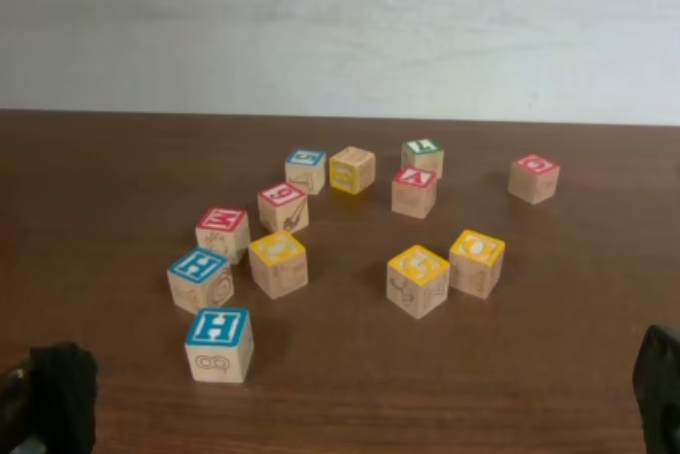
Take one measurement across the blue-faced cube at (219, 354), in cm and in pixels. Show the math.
True span: about 4.1 cm
Edges: (219, 308), (219, 381)
Apparent span = 381 - 308 = 73 px
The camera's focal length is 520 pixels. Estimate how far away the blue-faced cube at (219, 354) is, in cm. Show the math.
Depth = focal length * true span / apparent span = 520 * 4.1 / 73 = 29.2 cm
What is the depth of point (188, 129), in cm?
61.2
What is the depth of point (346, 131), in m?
0.601
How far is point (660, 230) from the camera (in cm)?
42.4
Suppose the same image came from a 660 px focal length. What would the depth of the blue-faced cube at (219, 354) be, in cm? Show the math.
Depth = focal length * true span / apparent span = 660 * 4.1 / 73 = 37.1 cm
